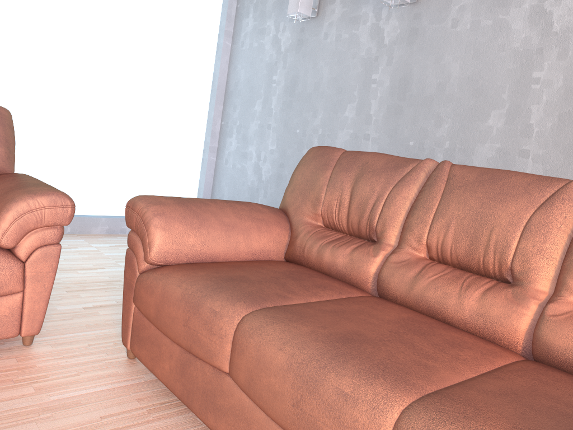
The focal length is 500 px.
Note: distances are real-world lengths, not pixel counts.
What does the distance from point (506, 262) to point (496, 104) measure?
1.41 metres

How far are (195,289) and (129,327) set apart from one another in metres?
0.50

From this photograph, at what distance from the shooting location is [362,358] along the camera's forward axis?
3.87ft

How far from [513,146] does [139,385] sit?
2.11 meters

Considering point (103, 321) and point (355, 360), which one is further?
point (103, 321)

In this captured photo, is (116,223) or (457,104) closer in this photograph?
(457,104)

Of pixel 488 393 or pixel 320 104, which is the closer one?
pixel 488 393

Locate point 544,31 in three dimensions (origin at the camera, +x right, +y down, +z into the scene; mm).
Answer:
(1287, -915, 2478)

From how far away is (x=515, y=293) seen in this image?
1466mm

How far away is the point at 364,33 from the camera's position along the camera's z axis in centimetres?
335

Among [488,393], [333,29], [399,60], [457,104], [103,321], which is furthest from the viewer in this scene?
[333,29]

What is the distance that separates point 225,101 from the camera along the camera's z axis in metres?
4.58

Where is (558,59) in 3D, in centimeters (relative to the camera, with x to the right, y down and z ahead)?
(133, -76, 242)

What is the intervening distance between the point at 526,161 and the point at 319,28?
1877 mm

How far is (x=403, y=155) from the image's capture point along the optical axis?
3.09 meters

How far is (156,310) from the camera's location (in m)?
1.71

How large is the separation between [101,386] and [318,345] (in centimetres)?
93

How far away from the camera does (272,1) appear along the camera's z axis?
410 cm

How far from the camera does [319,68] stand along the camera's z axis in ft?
12.0

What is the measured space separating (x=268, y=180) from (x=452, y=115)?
168 centimetres

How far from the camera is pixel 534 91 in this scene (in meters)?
2.50

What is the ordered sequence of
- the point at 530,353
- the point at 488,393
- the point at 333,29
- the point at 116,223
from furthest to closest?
the point at 116,223
the point at 333,29
the point at 530,353
the point at 488,393

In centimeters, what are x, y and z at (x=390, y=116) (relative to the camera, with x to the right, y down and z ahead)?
(67, -63, 317)
